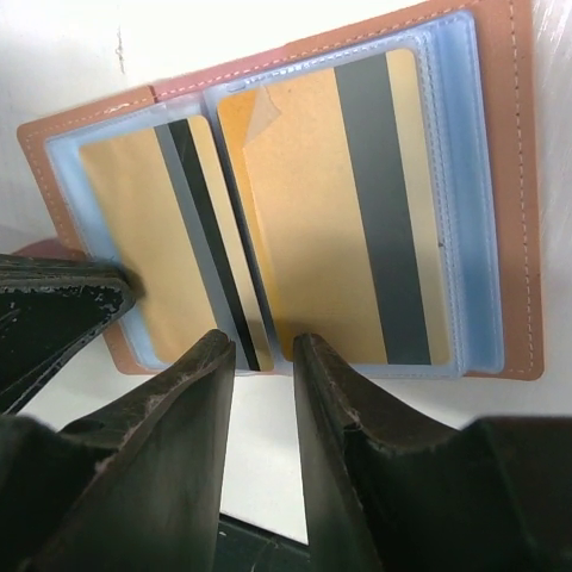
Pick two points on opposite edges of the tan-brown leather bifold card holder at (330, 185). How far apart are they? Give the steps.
Actual size ≈ 16.3 cm
Edges: (47, 204), (536, 188)
Apparent size = sqrt((536 - 47)^2 + (204 - 188)^2) = 489 px
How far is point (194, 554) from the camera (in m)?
0.08
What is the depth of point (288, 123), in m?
0.13
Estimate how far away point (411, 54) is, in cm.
11.3
